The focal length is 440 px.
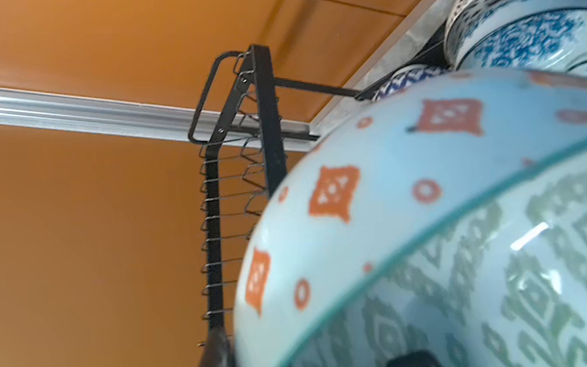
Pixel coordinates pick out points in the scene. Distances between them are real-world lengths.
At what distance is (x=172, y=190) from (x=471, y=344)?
26.98 inches

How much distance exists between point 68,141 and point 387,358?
0.723m

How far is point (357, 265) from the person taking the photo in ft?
0.219

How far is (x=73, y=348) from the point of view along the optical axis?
0.647 metres

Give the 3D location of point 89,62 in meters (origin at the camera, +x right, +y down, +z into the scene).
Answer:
(-0.317, -0.174, 0.634)

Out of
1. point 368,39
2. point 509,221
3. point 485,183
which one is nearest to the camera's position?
point 485,183

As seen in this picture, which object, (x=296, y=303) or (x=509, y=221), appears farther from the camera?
(x=509, y=221)

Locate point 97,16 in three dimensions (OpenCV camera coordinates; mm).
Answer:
(-267, -210, 546)

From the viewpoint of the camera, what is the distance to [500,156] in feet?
0.214

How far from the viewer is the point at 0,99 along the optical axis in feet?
2.184

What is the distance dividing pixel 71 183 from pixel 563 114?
75.8cm

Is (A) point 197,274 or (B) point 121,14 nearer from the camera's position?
(B) point 121,14

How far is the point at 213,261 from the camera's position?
510 millimetres

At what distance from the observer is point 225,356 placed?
0.290 feet

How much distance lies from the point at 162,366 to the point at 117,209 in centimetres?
23.4

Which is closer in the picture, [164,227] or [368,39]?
[368,39]

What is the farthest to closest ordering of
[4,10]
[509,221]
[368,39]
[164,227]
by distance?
[164,227]
[368,39]
[4,10]
[509,221]

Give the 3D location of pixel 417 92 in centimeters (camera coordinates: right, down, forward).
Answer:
(2.2, -1.6, 8.3)

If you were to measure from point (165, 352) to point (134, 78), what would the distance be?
0.399 m

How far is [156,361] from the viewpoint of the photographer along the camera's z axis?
2.264 feet

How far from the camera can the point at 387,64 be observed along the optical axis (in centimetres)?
63.4

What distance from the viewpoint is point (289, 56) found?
26.92 inches
